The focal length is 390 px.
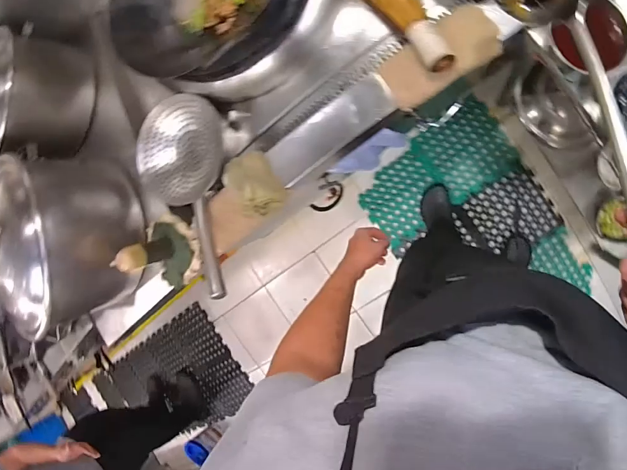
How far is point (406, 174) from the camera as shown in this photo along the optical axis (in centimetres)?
133.5

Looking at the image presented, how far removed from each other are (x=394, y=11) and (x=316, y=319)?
1.650 ft

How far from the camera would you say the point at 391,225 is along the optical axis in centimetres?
136.8

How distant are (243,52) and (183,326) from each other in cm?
139.0

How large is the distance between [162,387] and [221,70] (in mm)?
1623

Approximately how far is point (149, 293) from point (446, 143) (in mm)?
1031

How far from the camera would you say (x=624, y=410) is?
192 mm

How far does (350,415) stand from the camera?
23.3 cm

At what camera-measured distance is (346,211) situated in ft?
4.414

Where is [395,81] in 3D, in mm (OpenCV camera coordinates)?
(142, -281, 662)

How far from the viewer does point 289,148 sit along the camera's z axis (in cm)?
67.7

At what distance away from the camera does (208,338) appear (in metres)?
1.688

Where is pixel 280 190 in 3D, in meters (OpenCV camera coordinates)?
(-0.060, -0.079, 0.699)

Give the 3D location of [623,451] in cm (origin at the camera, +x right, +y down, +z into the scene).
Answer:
(18.9, 14.9, 16.4)

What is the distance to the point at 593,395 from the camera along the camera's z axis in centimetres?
20.8

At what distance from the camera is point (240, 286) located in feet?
5.095
